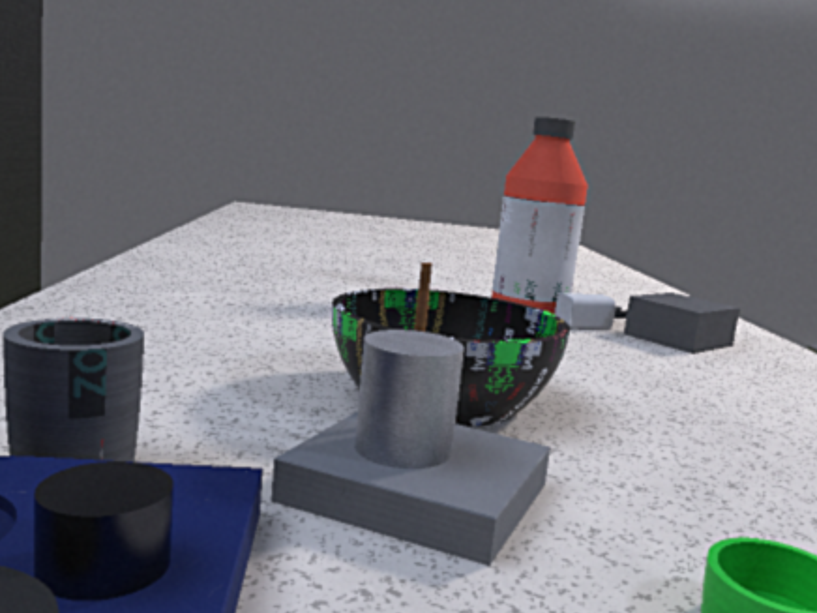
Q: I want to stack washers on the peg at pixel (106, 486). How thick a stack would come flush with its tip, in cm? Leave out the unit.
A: 1.9
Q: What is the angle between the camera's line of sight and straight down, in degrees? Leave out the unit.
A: 79
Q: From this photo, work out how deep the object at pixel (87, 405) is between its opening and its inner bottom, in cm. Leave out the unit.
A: 4.2
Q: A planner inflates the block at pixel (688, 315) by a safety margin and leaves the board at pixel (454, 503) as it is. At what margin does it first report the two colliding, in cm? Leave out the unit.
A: 27.4
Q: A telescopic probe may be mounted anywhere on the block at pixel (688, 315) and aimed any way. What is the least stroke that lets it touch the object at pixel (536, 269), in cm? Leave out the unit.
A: 4.8
